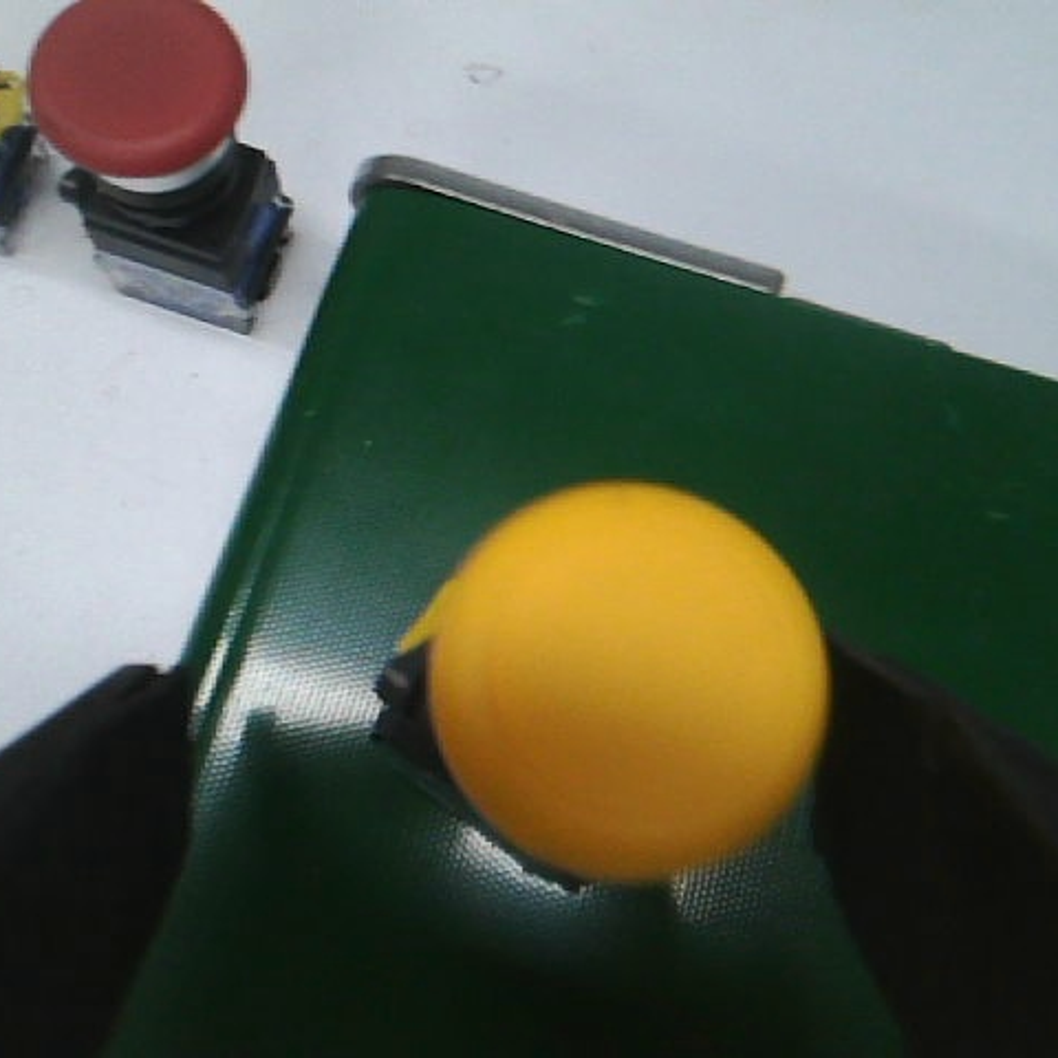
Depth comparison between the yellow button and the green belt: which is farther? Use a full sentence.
Of the yellow button and the green belt, the one with the larger depth is the green belt.
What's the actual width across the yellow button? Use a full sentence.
Edge to edge, the yellow button spans 4.0 centimeters.
